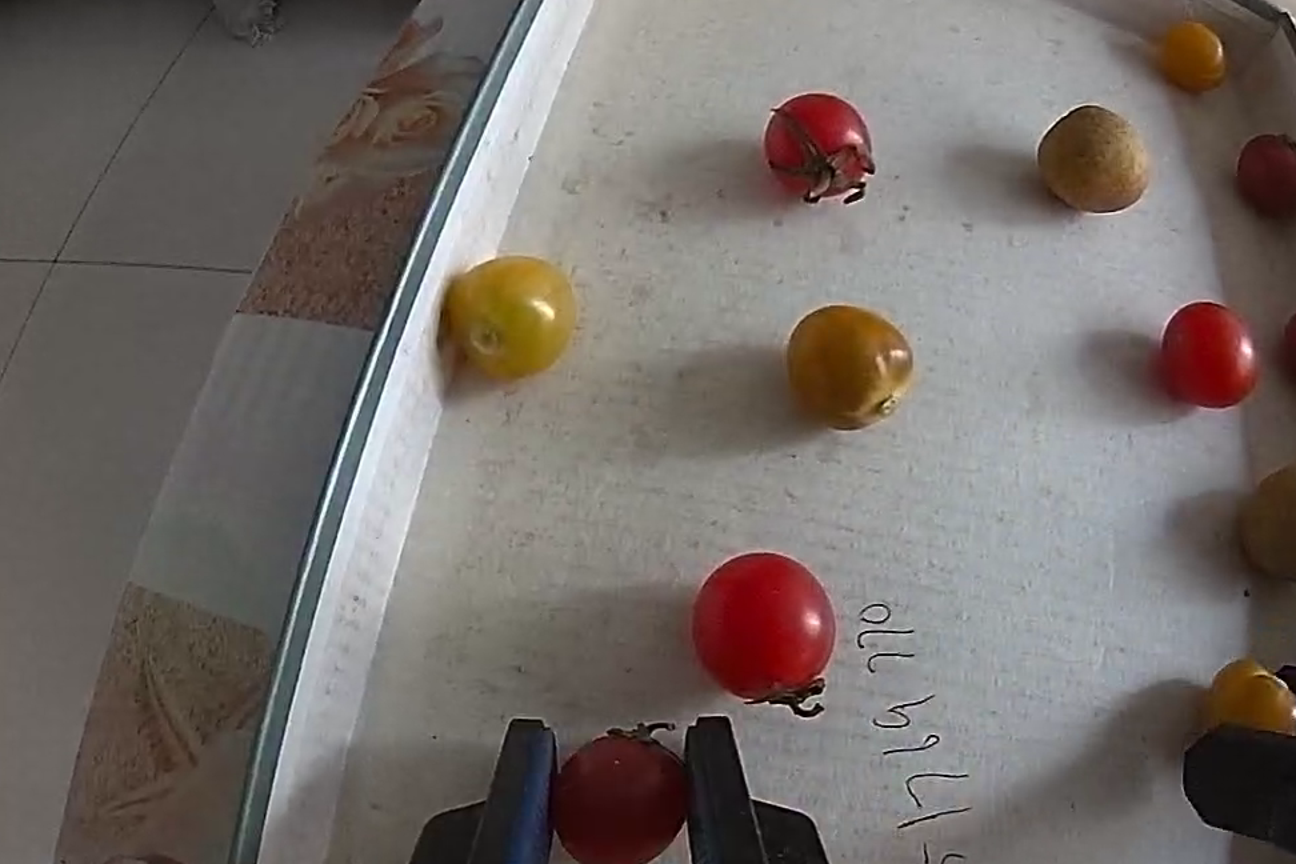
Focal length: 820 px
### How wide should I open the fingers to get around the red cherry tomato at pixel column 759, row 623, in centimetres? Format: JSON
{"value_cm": 2.1}

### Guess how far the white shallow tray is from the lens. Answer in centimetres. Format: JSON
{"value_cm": 13.8}

